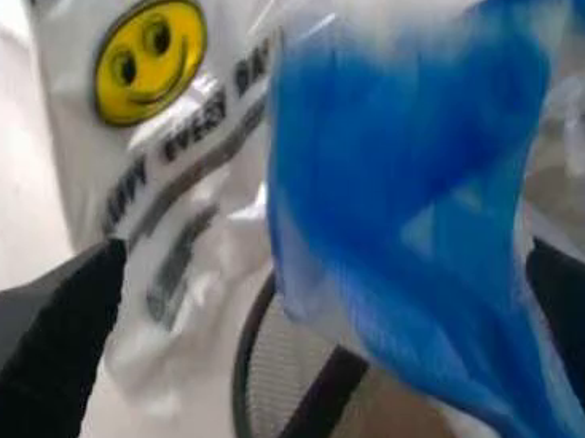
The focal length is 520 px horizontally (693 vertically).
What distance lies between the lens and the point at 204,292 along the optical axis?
46.9 centimetres

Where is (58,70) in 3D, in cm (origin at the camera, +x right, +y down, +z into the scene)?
(-17.2, -8.1, 37.9)

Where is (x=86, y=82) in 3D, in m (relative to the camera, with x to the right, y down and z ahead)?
(-0.158, -0.079, 0.397)

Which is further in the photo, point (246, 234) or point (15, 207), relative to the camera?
point (246, 234)

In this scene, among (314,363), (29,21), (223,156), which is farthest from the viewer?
(314,363)

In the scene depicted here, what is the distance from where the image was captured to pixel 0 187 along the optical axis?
0.37m

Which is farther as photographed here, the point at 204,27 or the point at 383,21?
the point at 383,21

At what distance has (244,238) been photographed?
0.48 metres

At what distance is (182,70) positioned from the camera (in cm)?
43.2

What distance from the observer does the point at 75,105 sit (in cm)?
39.0

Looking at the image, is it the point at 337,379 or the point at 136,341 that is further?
the point at 337,379

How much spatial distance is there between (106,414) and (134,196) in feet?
0.46

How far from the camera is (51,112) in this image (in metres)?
0.37

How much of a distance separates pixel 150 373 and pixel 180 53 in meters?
0.20

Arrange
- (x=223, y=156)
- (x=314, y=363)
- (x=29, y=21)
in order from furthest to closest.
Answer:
(x=314, y=363) > (x=223, y=156) > (x=29, y=21)

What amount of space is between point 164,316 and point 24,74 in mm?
173

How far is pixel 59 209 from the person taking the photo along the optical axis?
39.6cm

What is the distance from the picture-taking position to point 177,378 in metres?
0.42

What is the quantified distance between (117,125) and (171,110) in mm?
45

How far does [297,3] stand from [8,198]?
0.867 feet

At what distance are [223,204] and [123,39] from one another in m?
0.13

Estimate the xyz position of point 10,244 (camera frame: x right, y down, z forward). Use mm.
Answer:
(-208, 14, 375)

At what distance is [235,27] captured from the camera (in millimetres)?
446
